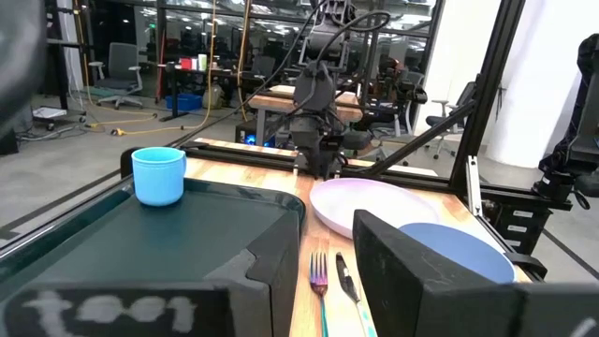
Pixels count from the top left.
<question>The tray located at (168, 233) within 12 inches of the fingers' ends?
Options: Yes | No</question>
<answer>No</answer>
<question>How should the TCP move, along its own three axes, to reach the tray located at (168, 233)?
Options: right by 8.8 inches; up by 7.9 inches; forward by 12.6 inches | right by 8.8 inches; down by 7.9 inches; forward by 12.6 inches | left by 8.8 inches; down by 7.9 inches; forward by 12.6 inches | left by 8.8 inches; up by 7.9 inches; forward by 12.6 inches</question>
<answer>left by 8.8 inches; down by 7.9 inches; forward by 12.6 inches</answer>
